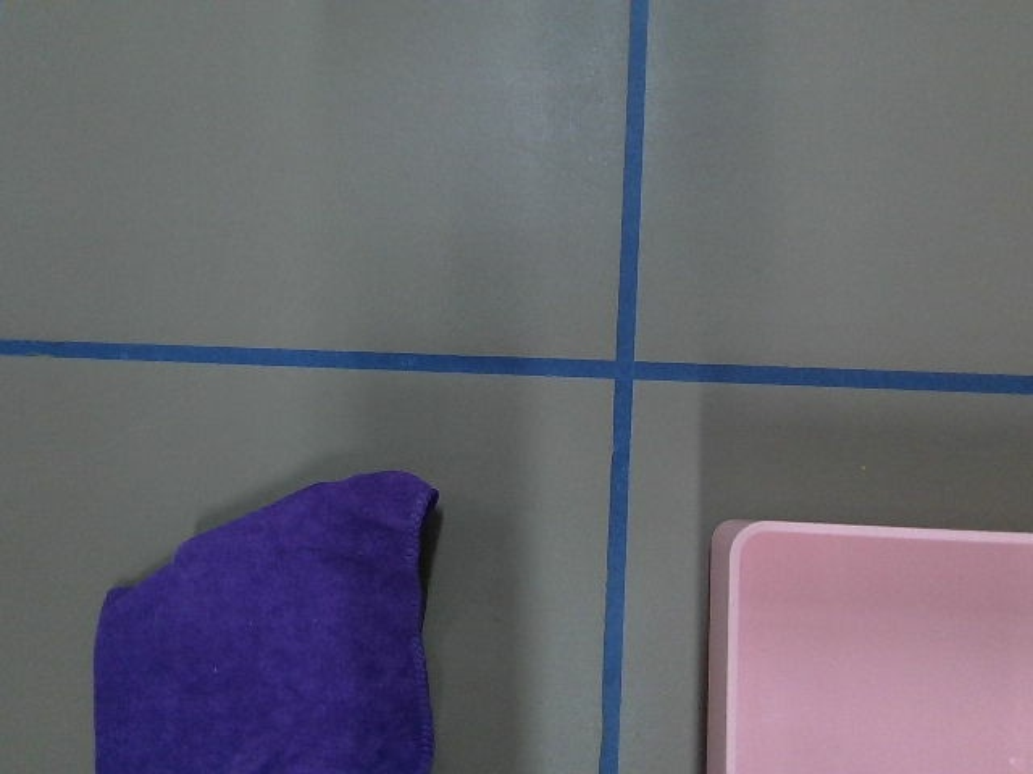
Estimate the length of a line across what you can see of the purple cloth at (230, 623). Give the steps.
Physical span ≈ 18.1 cm
Opposite edges: (100, 623), (420, 623)
Span in the image = 420 − 100 = 320 px
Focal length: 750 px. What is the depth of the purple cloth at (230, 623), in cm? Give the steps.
Distance from the camera = focal length × physical span / span in the image = 750 × 18.1 / 320 = 42.4 cm
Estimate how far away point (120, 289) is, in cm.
44.2
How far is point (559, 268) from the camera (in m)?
0.42
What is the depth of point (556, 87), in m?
0.43
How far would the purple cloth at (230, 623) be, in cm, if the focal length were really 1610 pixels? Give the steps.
Distance from the camera = focal length × physical span / span in the image = 1610 × 18.1 / 320 = 91.1 cm
